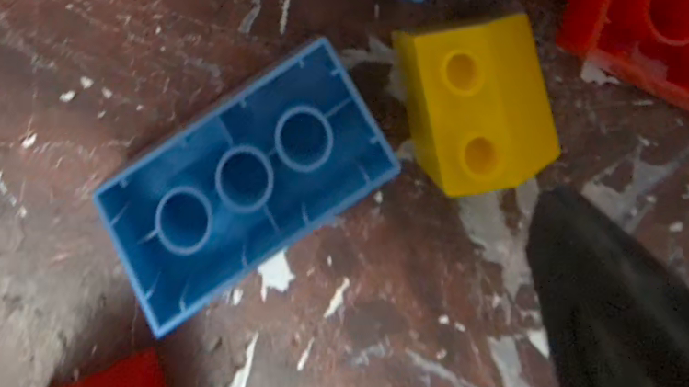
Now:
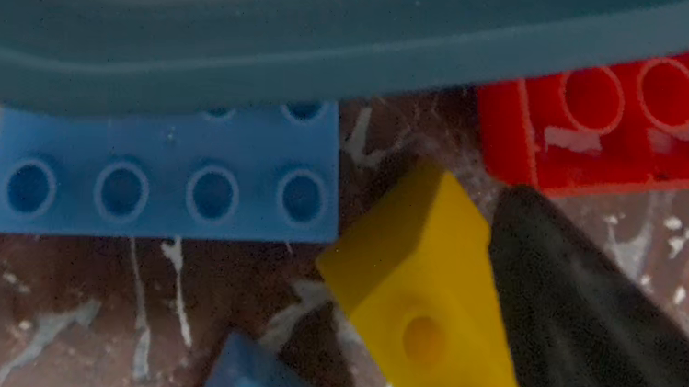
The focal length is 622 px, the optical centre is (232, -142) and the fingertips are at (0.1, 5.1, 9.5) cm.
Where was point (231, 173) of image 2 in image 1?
out of view
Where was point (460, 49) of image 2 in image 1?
out of view
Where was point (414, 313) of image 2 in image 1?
[460, 51]
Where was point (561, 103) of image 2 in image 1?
[644, 8]
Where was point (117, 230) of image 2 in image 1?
out of view
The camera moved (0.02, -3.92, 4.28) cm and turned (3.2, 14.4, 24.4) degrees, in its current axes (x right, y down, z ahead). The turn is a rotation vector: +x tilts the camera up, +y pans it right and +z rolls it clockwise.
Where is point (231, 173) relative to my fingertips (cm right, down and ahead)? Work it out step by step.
In image 1: out of view, so can't triangulate
Depth by eye ≈ 11.4 cm
Right of the camera ≈ 0.0 cm
Down from the camera ≈ 5.4 cm
From the fingertips = (right, down, depth) - fingertips = (0.0, 5.4, 11.4) - (0.1, 5.1, 9.5) = (-0.1, 0.3, 1.9) cm
Between the fingers? no
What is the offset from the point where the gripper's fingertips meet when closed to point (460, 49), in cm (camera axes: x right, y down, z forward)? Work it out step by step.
In image 1: out of view, so can't triangulate
Depth by eye ≈ 8.0 cm
Right of the camera ≈ 2.9 cm
Down from the camera ≈ 2.3 cm
From the fingertips = (right, down, depth) - fingertips = (2.9, 2.3, 8.0) - (0.1, 5.1, 9.5) = (2.8, -2.8, -1.5) cm
Between the fingers? no
